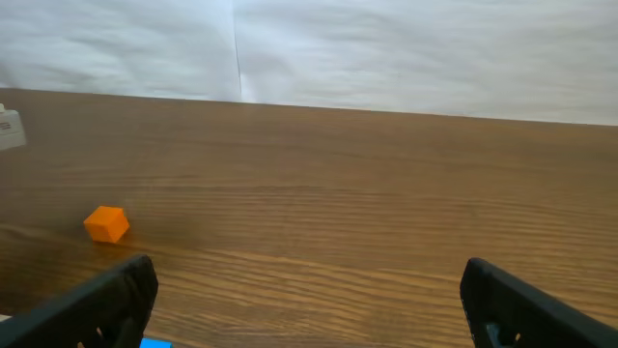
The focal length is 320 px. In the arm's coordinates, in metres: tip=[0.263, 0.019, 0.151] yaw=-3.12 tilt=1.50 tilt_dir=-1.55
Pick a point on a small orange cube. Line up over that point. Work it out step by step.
Small orange cube: at (106, 224)
Spot straight below the gripper: below the image
Error right in the image ≈ -0.206 m
Error up in the image ≈ 0.170 m
Image right, in the arm's axes = (cos(yaw), sin(yaw)) = (cos(-3.12), sin(-3.12)) = (-1.000, -0.022)
Image up, in the arm's axes = (-sin(yaw), cos(yaw)) = (0.022, -1.000)
Move = error right × image right + error up × image up = -0.206 × (-1.000, -0.022) + 0.170 × (0.022, -1.000) = (0.210, -0.165) m
New position = tip + move = (0.263, 0.019) + (0.210, -0.165) = (0.473, -0.146) m
Distance to move = √(0.210² + (-0.165)²) = 0.267 m
Lined up already (within 0.02 m)? 0.267 ≥ 0.02, so no
